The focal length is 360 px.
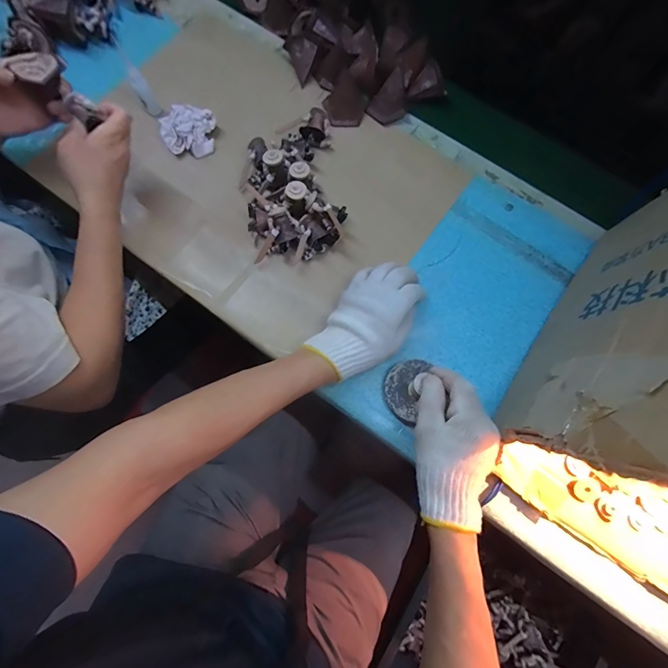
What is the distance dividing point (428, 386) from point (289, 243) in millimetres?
265

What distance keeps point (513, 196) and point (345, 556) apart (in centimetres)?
61.4

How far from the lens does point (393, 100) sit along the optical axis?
0.555 metres

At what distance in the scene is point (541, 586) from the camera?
2.201 feet

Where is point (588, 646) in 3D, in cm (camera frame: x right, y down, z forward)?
(42.4, 52.1, 60.1)

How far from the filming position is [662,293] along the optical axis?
31.4cm

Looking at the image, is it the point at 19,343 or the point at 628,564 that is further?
the point at 628,564

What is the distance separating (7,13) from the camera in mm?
579

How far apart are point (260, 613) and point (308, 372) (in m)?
0.306

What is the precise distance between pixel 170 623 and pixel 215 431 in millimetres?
195

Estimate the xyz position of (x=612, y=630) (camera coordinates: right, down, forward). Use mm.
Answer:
(461, 490, 597)

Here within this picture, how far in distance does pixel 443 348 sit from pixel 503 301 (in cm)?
11.1

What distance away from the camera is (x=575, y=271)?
0.507 metres

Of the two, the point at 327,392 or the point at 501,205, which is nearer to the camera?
the point at 327,392

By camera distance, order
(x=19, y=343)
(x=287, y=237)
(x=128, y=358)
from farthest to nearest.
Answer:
(x=128, y=358) → (x=287, y=237) → (x=19, y=343)

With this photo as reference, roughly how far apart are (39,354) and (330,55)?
0.569 m

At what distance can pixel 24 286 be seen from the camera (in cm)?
43.5

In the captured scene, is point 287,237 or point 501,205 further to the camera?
point 501,205

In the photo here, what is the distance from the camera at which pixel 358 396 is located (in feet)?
1.524

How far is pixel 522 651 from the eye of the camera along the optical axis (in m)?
0.601

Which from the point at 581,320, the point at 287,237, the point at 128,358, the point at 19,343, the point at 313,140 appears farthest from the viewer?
the point at 128,358

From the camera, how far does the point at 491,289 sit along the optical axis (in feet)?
1.659

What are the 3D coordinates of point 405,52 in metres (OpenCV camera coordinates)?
(0.114, -0.449, 0.576)
